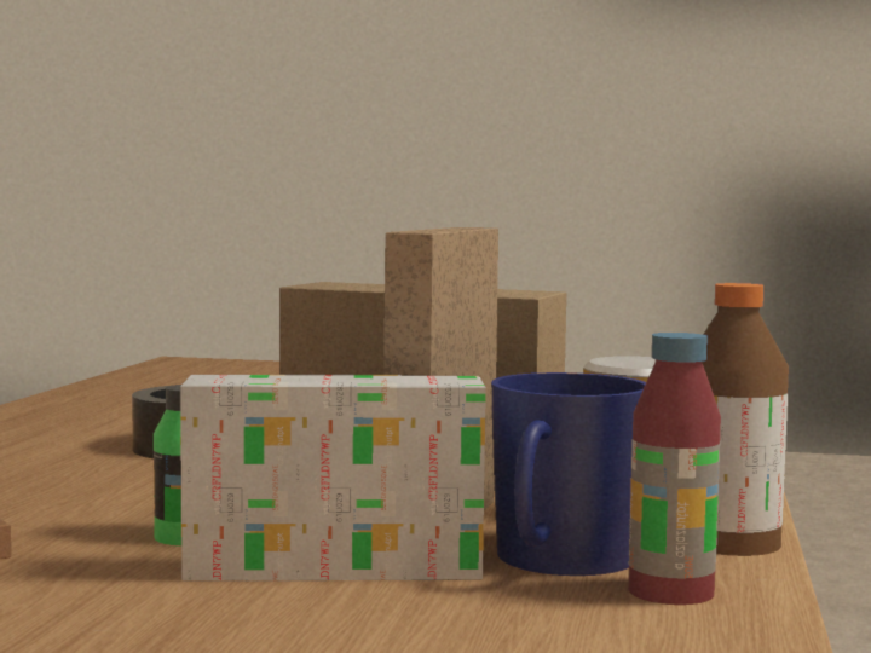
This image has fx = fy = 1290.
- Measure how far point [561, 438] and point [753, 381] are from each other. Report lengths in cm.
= 13.4
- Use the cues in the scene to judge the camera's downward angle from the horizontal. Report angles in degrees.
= 6
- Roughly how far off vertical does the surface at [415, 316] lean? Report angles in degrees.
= 0
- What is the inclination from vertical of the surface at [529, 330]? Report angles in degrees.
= 0
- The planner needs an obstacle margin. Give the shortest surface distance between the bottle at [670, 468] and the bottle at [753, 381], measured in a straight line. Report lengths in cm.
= 6.4
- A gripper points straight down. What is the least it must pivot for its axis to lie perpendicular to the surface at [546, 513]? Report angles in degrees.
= 87
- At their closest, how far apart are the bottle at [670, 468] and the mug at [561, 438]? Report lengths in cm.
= 1.5
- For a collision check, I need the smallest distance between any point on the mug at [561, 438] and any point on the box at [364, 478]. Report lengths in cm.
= 0.9
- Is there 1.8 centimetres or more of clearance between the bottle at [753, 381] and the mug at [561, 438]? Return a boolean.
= True
